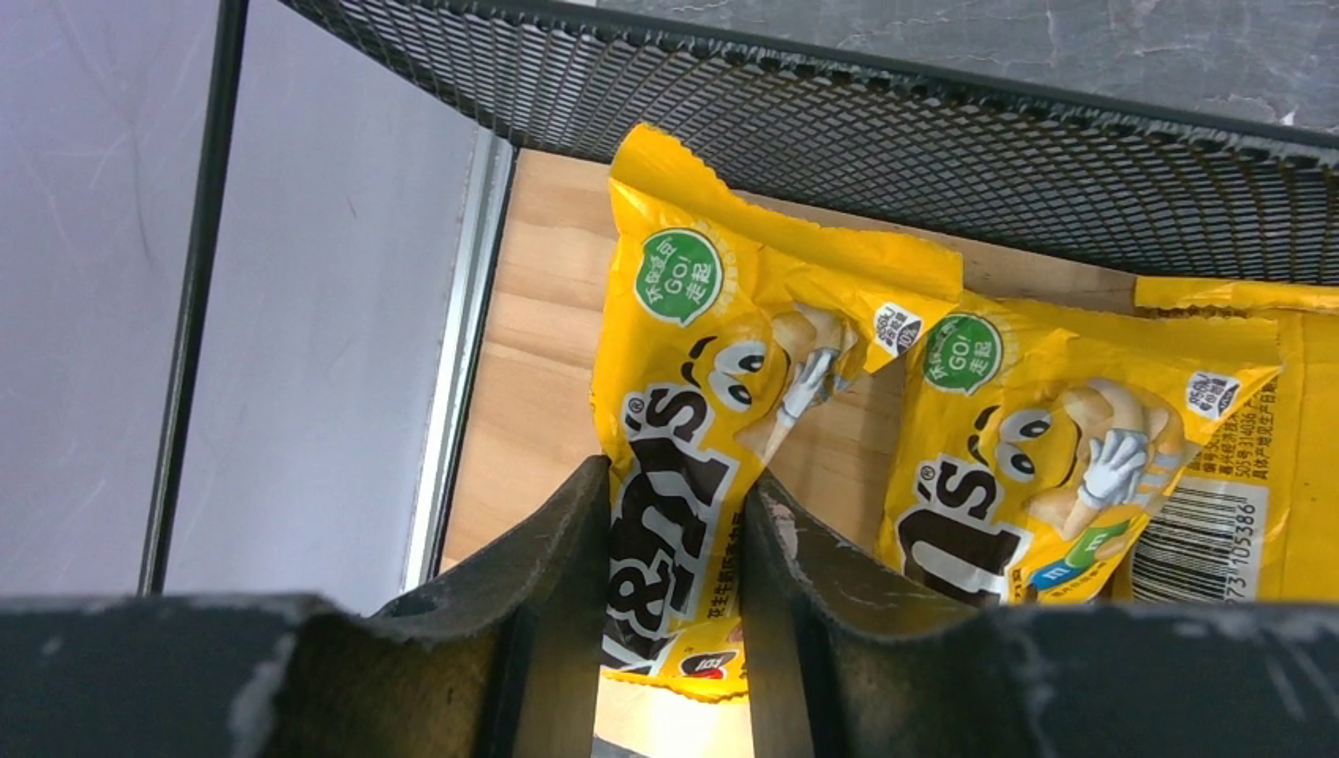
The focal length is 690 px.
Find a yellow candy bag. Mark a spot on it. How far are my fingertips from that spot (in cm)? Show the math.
Where the fingertips would meet: at (671, 466), depth ≈ 14.9 cm
Yellow candy bag: at (765, 303), depth ≈ 11.4 cm
Forward = object depth - fingertip depth = 11.4 - 14.9 = -3.5 cm
Right of the fingertips ≈ 1.6 cm
Down from the fingertips ≈ -3.1 cm
Distance = √(forward² + right² + down²) = √((-3.5)² + 1.6² + (-3.1)²) = 4.9 cm
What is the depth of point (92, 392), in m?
0.233
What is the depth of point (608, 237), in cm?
17.3
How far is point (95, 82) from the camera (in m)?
0.211
